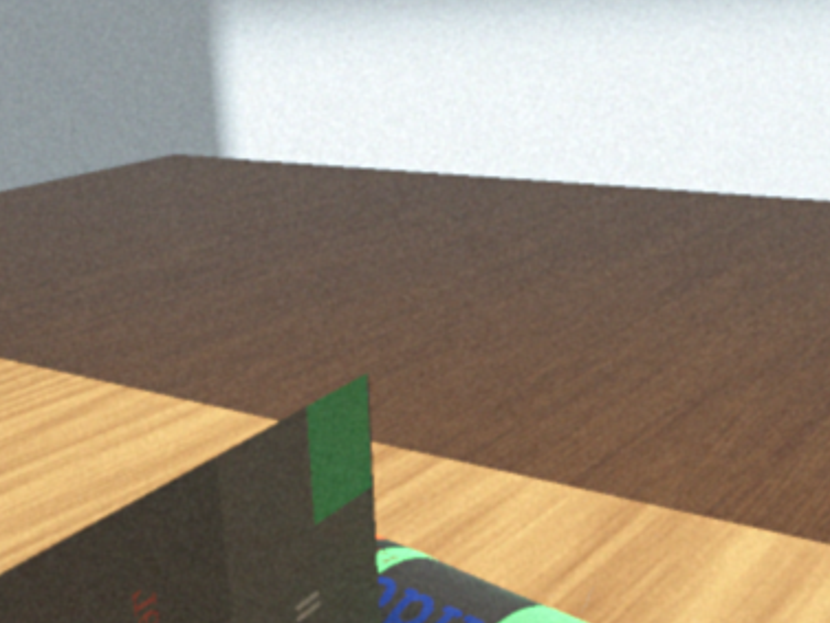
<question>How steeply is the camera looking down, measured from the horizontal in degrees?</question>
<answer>15</answer>
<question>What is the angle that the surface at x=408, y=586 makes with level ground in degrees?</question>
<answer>12</answer>
